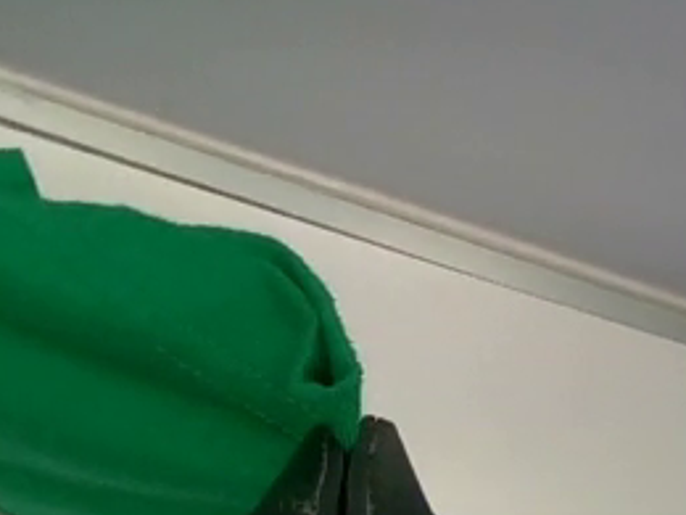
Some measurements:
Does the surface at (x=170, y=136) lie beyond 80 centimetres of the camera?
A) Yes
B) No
B
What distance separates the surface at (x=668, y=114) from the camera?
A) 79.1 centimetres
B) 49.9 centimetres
B
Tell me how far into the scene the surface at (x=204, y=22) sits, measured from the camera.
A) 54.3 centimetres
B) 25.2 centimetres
A
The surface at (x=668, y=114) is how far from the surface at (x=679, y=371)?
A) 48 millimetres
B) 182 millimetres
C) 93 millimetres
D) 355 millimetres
B
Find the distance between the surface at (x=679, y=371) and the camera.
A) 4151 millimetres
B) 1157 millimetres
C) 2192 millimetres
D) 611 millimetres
D
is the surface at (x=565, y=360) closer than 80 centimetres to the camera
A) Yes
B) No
A
